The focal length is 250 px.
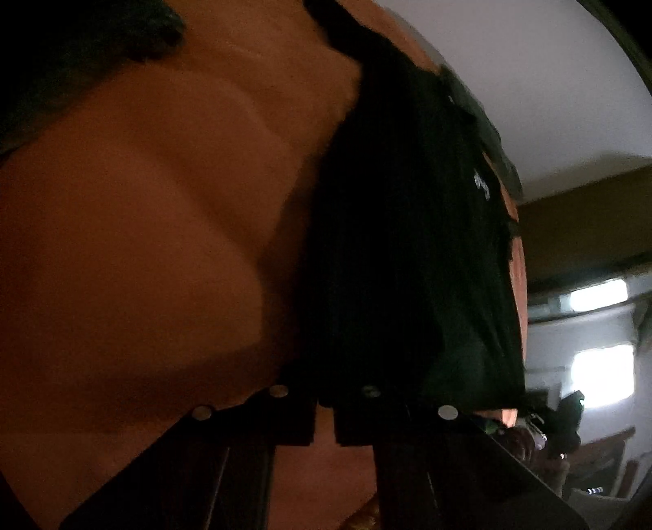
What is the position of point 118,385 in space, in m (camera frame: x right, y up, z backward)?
(-0.085, -0.045, -0.072)

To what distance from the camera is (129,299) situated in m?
0.081

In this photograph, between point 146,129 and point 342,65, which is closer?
point 146,129

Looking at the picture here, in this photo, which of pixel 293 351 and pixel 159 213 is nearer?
pixel 159 213

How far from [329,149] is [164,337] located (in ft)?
0.515

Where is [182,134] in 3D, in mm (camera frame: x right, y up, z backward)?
(-69, 70, -95)

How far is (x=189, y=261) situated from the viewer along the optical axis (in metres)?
0.100

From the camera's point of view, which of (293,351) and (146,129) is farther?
(293,351)

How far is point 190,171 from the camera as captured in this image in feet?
0.325

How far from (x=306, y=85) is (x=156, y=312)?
0.181m

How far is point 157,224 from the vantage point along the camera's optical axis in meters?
0.090

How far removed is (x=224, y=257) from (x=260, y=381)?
0.064 m

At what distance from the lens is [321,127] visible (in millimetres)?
160

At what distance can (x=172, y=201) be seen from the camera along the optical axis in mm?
95

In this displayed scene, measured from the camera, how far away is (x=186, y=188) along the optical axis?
0.322 ft

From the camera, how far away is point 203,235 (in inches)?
4.11

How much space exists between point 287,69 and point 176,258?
0.151 m
